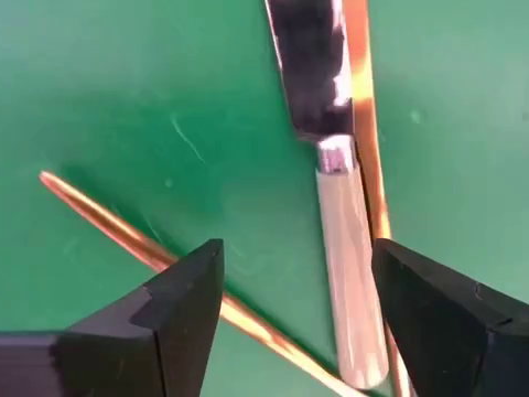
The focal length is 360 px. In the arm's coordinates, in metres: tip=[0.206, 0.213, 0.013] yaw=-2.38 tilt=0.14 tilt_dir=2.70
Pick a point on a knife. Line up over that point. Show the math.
Knife: at (333, 199)
Going straight down, the gripper lands at: (299, 226)
Gap right in the picture ~ 0.010 m
Gap up in the picture ~ 0.013 m
Picture right, in the arm's axes = (cos(yaw), sin(yaw)) = (cos(-2.38), sin(-2.38)) = (-0.724, -0.690)
Picture up, in the arm's axes = (-sin(yaw), cos(yaw)) = (0.690, -0.724)
Move = gap right * picture right + gap up * picture up = 0.010 * (-0.724, -0.690) + 0.013 * (0.690, -0.724) = (0.002, -0.016) m
Goal = tip + move = (0.206, 0.213) + (0.002, -0.016) = (0.208, 0.197) m
Distance to move = sqrt(0.002**2 + (-0.016)**2) = 0.016 m
Already lined up (within 0.02 m)? 0.016 < 0.02, so yes
